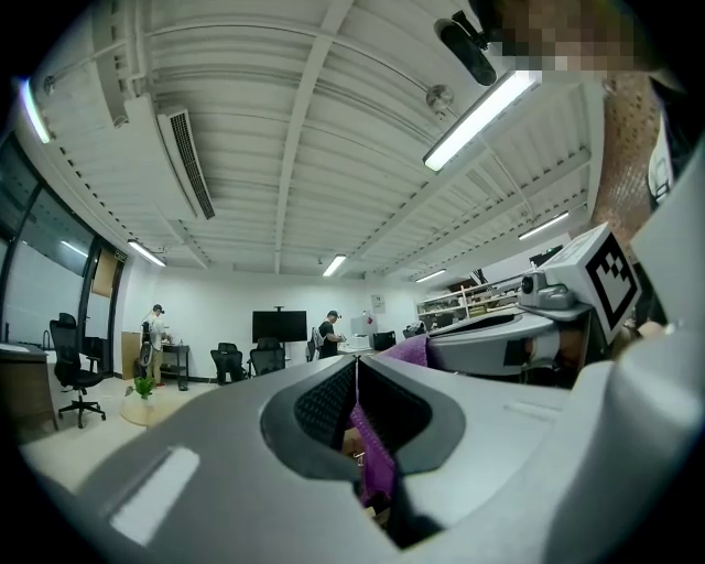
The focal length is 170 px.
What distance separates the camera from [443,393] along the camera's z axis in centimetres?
5.4

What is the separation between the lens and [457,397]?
50 mm

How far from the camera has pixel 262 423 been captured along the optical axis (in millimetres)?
41

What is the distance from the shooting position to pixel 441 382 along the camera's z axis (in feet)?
0.20

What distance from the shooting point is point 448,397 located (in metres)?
0.05

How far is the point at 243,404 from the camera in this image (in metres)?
0.05

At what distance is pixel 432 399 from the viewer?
0.05 metres

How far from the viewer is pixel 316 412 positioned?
65mm
